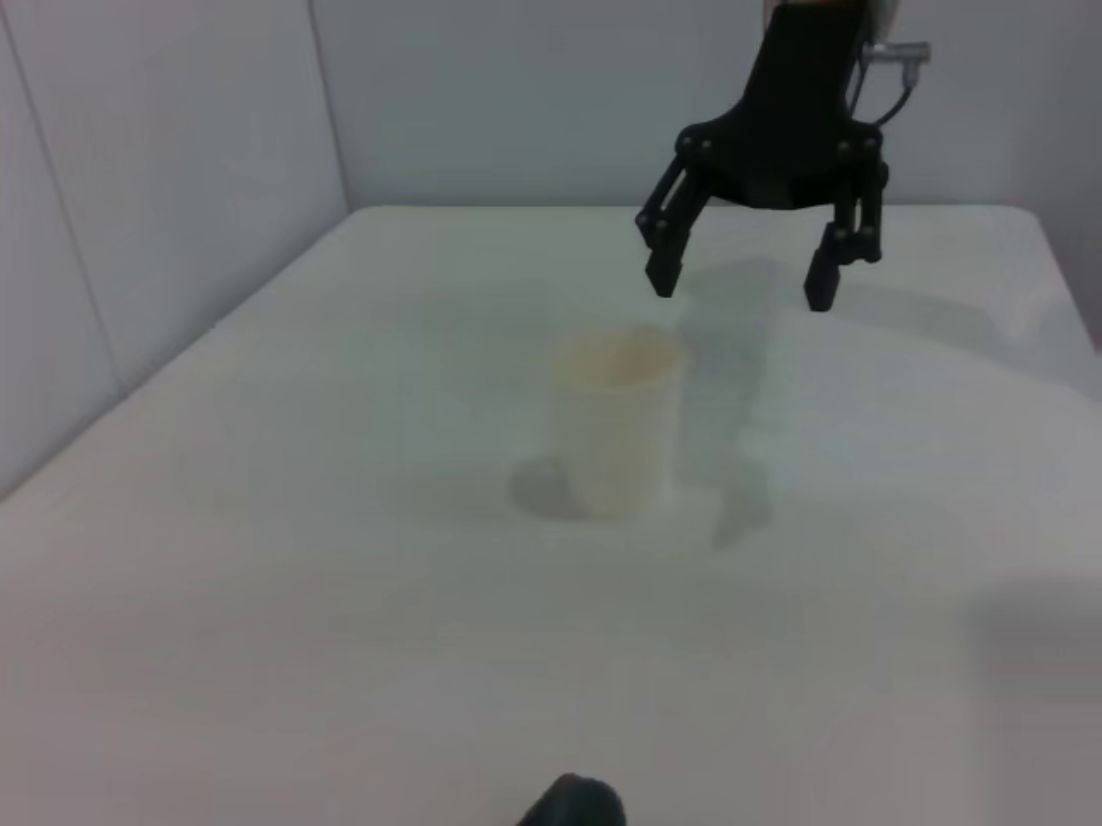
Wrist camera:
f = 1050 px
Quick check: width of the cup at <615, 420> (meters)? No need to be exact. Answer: 0.06 meters
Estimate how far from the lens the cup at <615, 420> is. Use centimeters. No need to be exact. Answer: 48 centimeters
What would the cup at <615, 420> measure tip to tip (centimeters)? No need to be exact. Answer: 9 centimeters
